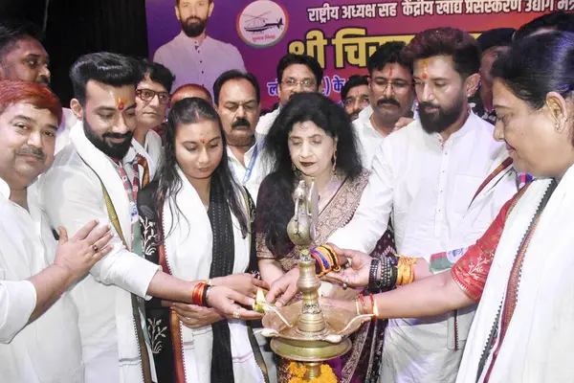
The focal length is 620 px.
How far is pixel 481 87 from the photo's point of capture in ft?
15.5

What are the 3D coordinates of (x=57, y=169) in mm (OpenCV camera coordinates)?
(-1040, -98, 2838)

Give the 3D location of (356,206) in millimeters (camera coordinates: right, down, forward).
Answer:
(362, 77, 3266)

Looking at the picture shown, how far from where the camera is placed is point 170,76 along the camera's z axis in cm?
488

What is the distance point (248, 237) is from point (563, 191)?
1.59m

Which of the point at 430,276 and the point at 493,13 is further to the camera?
the point at 493,13

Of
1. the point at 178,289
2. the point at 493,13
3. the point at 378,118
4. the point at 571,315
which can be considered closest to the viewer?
the point at 571,315

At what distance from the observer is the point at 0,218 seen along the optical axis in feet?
7.84

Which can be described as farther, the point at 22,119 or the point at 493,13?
the point at 493,13

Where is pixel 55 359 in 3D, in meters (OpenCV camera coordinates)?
(-0.92, 0.67, 2.49)

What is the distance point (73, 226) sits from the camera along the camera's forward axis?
107 inches

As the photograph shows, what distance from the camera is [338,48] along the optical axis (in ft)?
22.3

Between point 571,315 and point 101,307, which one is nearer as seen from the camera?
point 571,315

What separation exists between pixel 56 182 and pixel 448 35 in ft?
6.99

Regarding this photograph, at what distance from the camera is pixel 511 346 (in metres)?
1.94

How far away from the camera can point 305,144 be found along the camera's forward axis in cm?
320

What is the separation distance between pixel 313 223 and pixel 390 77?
8.31 ft

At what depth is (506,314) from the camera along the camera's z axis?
6.69ft

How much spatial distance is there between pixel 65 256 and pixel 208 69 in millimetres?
4784

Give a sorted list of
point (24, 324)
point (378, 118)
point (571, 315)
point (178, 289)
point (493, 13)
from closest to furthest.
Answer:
point (571, 315) → point (24, 324) → point (178, 289) → point (378, 118) → point (493, 13)

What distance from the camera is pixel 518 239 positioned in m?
2.07

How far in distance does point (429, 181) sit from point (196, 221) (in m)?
1.28

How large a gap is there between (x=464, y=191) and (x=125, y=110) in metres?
1.79
